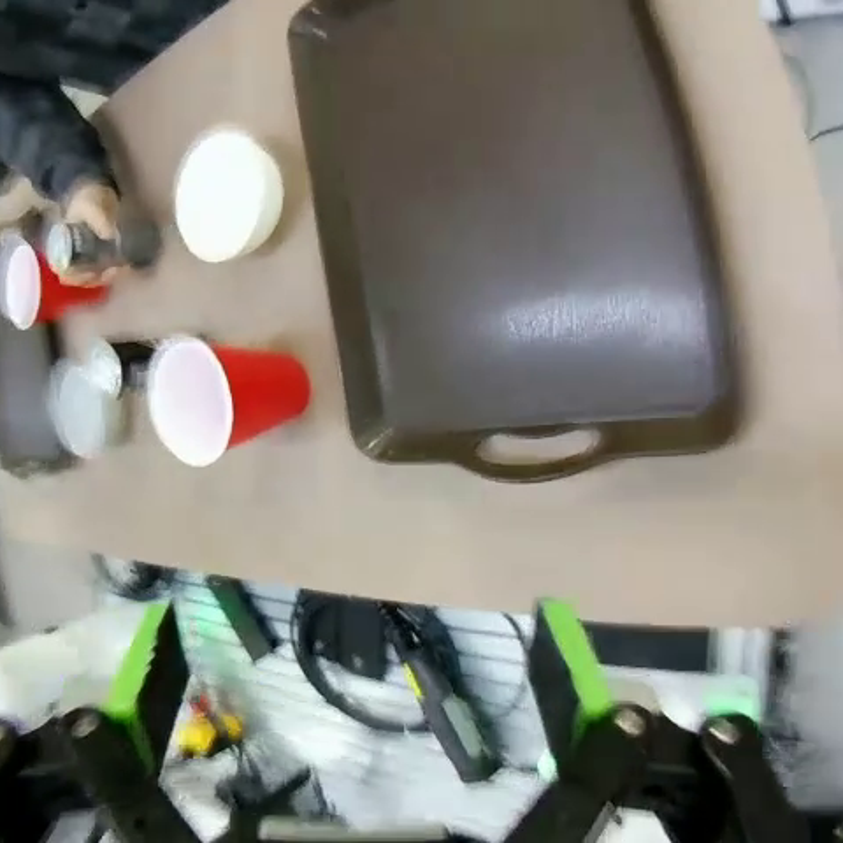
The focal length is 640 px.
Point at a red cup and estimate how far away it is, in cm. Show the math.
Pixel: (202, 403)
Edges: (146, 393), (292, 419)
Span in the image = sqrt((292 - 146)**2 + (419 - 393)**2) = 148 px
Actual span ~ 12.4 cm
Depth = focal length * actual span / span in the image = 640 * 12.4 / 148 = 53.6 cm
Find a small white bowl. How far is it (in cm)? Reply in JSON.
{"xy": [229, 180], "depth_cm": 50.1}
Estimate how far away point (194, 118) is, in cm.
58.1
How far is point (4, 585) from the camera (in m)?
3.897
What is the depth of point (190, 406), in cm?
51.5
